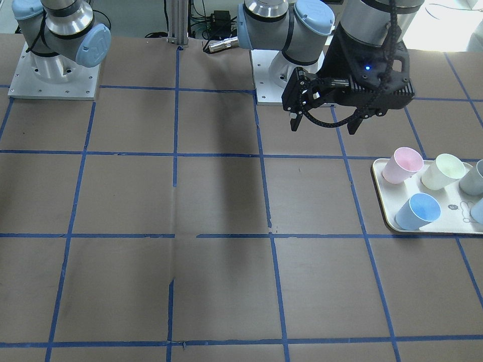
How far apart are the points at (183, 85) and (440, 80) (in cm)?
85.3
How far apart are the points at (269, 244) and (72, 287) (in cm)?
46.7
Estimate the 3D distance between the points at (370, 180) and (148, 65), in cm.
76.3
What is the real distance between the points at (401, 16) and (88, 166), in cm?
78.0
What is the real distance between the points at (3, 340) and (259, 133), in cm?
80.0
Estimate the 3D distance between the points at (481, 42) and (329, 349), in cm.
278.3
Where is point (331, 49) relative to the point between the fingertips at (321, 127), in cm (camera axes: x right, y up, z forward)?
-2.8, 7.8, -12.0
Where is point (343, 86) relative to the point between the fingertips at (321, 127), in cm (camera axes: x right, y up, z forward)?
-3.3, 1.8, -16.9
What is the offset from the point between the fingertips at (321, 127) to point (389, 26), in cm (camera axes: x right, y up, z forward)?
0.9, 7.7, -18.6
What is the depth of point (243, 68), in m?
1.15
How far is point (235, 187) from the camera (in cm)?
93.0
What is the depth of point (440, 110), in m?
1.09
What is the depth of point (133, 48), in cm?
116.8
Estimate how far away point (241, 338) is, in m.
0.74
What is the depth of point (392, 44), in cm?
41.9
